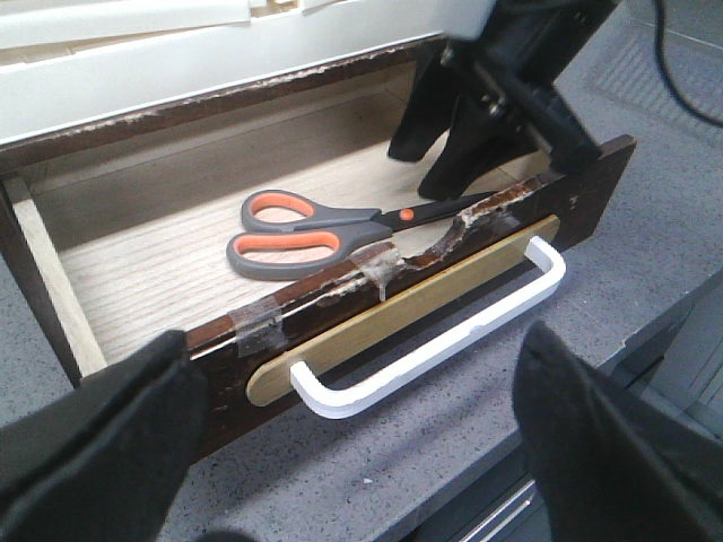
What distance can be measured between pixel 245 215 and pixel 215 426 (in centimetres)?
15.0

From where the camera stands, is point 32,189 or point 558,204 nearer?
point 558,204

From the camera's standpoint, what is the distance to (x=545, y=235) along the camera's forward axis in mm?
320

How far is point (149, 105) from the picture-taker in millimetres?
297

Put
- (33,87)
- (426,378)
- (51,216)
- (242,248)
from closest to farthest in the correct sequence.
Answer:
(33,87) < (242,248) < (51,216) < (426,378)

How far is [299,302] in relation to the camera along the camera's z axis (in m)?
0.228

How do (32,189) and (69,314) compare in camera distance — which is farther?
(32,189)

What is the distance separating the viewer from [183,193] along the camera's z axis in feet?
1.261

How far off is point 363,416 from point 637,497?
13.22 inches

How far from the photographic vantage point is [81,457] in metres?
0.072

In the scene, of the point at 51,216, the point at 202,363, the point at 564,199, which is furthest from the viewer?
the point at 51,216

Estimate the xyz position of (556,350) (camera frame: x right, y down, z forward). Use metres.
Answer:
(0.033, 0.018, 0.094)

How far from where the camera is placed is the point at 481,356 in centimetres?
43.5

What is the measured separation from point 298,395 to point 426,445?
151mm

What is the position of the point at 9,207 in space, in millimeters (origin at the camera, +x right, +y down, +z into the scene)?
(-180, -20, 284)

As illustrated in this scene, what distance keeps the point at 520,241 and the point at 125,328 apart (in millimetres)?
219

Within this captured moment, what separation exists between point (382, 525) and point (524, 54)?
0.282 m

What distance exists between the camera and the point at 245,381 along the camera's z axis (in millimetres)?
236

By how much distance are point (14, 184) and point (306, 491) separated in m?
0.247

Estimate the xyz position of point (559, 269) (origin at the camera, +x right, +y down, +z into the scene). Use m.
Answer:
(0.105, 0.012, 0.297)

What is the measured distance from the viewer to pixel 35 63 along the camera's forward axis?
0.257 meters

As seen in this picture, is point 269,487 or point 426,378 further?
point 426,378

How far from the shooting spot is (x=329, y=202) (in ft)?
1.258
